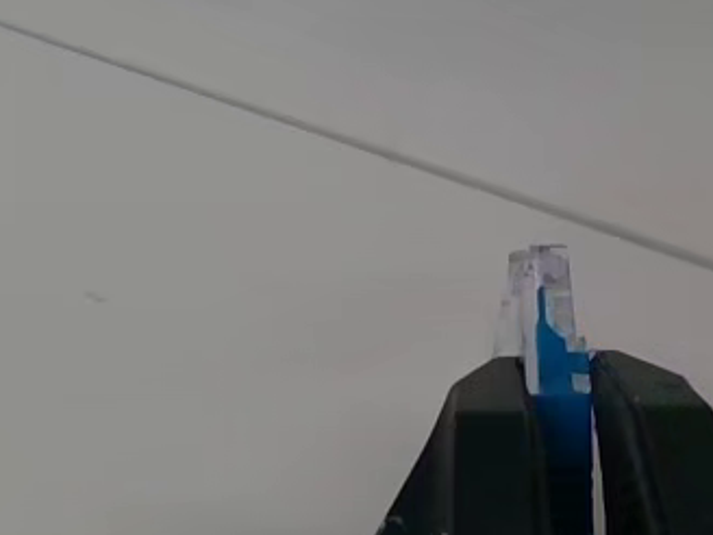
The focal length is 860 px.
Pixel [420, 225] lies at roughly 17.7 cm from the camera.
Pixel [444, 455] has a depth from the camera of 7.2 cm.
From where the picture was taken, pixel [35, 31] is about 21.6 cm away.
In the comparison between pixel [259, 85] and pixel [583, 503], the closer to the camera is pixel [583, 503].
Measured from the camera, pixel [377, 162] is 19.0 cm away.
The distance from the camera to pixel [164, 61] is 20.8 cm.
